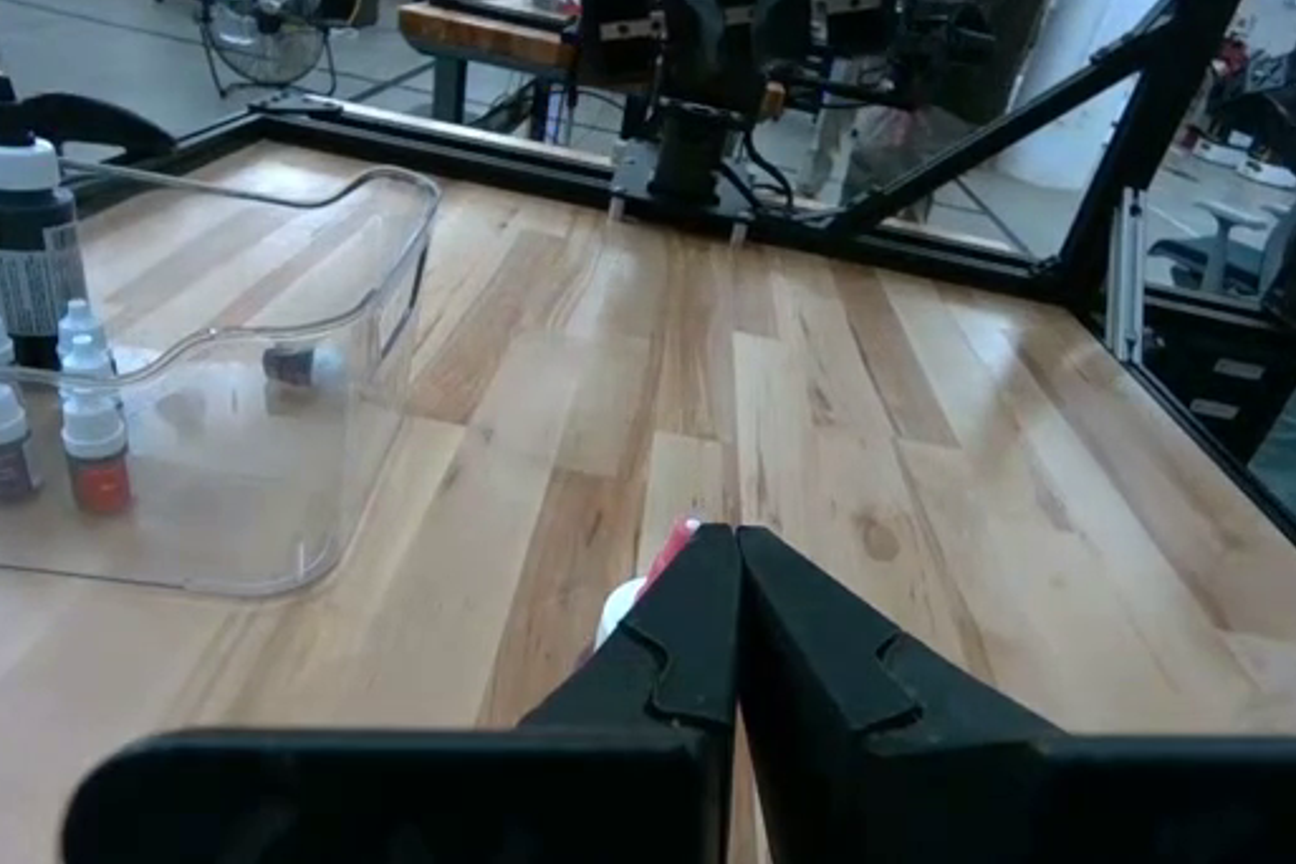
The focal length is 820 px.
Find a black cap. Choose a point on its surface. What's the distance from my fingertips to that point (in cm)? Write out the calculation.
Where the fingertips would meet: pixel (747, 571), depth ≈ 11.0 cm
Black cap: pixel (11, 132), depth ≈ 30.9 cm
Ahead = object depth - fingertip depth = 30.9 - 11.0 = 19.9 cm
Right of the fingertips ≈ -26.2 cm
Down from the fingertips ≈ -13.2 cm
Distance = √(ahead² + right² + down²) = √(19.9² + (-26.2)² + (-13.2)²) = 35.4 cm
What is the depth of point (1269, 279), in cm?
77.0
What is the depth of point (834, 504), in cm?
39.9
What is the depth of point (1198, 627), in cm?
37.3
